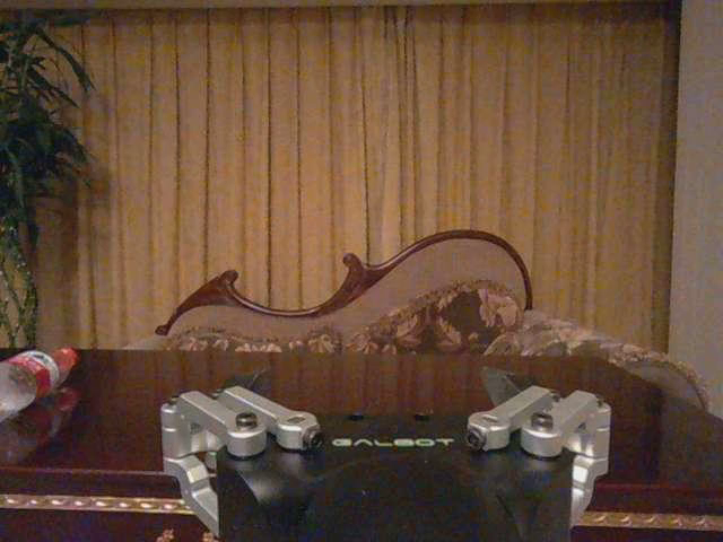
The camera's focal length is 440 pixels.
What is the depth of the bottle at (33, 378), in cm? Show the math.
Actual span ≈ 6.0 cm
Endpoints: (19, 353), (43, 395)
Span in the image = sqrt((43 - 19)^2 + (395 - 353)^2) = 48 px
Depth = focal length * actual span / span in the image = 440 * 6.0 / 48 = 55.0 cm
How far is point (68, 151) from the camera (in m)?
2.07
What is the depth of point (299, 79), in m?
2.48
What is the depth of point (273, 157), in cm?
250.4
